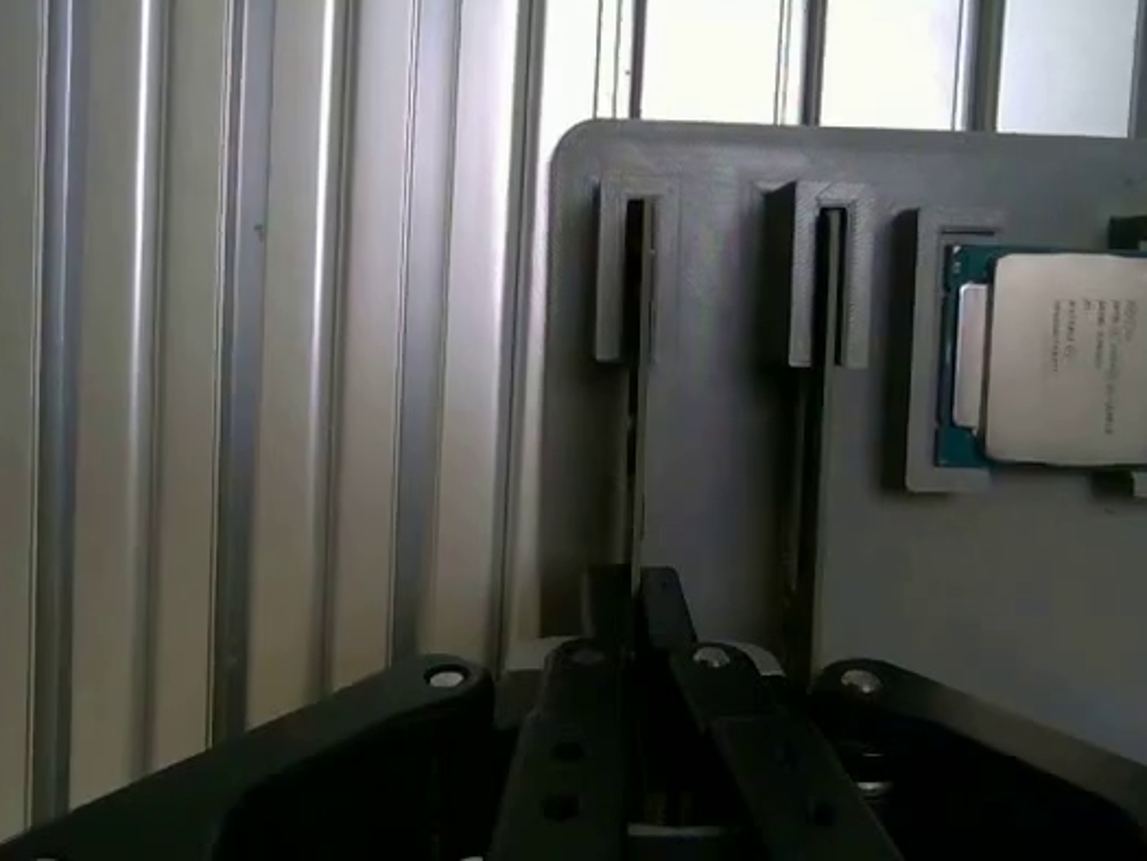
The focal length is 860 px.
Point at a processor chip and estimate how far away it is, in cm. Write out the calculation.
Pixel: (1082, 324)
Endpoints: (1075, 465), (1087, 253)
Size in pixels = sqrt((1087 - 1075)**2 + (465 - 253)**2) = 212 px
Actual size ~ 4.2 cm
Depth = focal length * actual size / size in pixels = 860 * 4.2 / 212 = 17.0 cm
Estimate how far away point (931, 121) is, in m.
0.188
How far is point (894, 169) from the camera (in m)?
0.182
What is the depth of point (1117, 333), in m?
0.169
